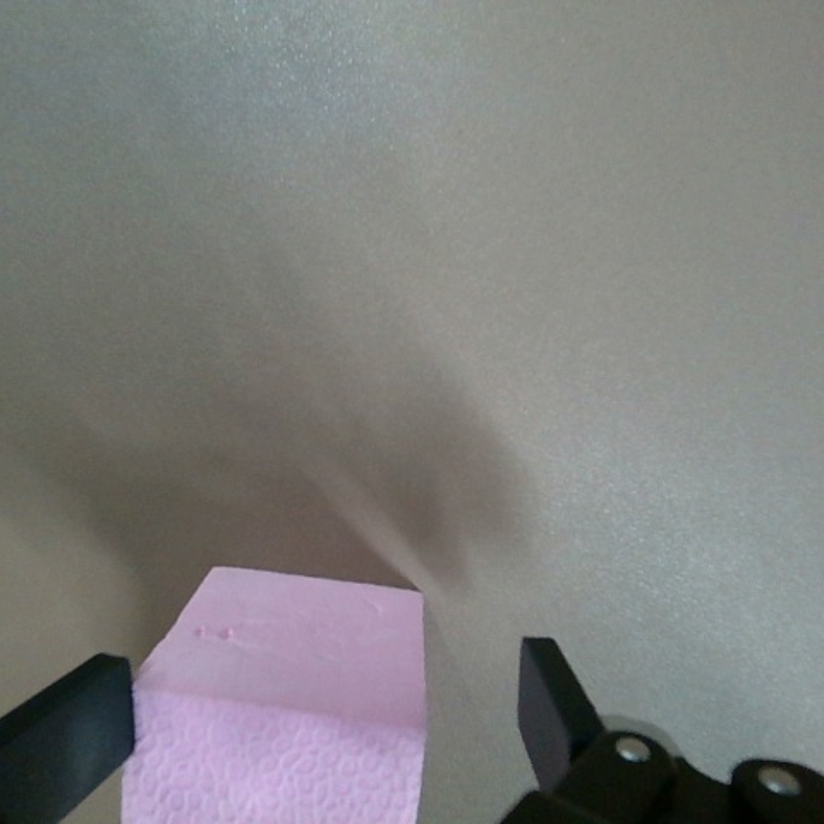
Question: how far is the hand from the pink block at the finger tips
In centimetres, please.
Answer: 3.4

